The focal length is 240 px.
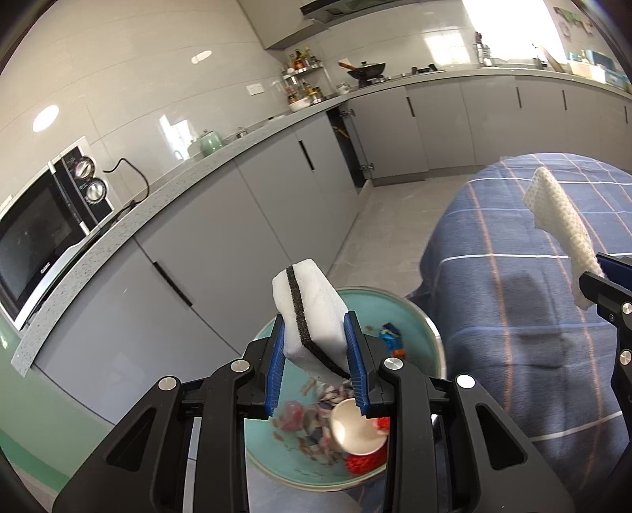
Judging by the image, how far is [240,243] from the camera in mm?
713

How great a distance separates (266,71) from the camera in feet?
5.062

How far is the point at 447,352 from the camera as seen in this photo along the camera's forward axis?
0.563ft

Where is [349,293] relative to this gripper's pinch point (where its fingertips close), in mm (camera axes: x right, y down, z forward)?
(43, 5, 151)

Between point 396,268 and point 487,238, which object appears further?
point 396,268

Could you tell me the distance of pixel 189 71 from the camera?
99.4 centimetres

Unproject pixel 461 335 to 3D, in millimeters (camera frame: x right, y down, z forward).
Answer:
(119, 61, 163)

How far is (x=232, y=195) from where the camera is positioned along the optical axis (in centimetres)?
68.1

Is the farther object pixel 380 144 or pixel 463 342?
pixel 380 144

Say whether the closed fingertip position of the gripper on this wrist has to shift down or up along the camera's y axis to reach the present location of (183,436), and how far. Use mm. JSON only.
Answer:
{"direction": "down", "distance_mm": 20}

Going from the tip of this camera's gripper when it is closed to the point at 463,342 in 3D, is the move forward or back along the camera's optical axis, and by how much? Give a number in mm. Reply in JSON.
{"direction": "forward", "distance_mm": 27}

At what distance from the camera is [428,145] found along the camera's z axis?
1.440m

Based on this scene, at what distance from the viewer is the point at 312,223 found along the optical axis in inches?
41.40

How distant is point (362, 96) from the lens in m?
1.382

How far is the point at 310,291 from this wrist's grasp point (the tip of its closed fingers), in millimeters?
23

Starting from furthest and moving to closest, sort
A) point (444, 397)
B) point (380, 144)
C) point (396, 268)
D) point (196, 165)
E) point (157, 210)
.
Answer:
point (380, 144)
point (396, 268)
point (196, 165)
point (157, 210)
point (444, 397)

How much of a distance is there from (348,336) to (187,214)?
0.580 metres

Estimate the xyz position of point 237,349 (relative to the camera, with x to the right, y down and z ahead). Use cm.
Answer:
(-23.1, 27.5, 68.4)

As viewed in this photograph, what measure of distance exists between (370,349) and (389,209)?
155.3 cm

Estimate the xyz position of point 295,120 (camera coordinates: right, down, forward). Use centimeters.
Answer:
(-7.5, -58.8, 91.6)

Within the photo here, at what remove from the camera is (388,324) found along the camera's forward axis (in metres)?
0.275

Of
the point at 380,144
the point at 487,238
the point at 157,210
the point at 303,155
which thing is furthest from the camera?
the point at 380,144

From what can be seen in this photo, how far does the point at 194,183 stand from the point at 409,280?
3.024ft

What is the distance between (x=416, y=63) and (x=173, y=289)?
7.345ft

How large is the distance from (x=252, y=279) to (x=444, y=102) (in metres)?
1.567

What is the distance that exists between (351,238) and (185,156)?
41.32 inches

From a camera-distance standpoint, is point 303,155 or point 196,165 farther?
point 303,155
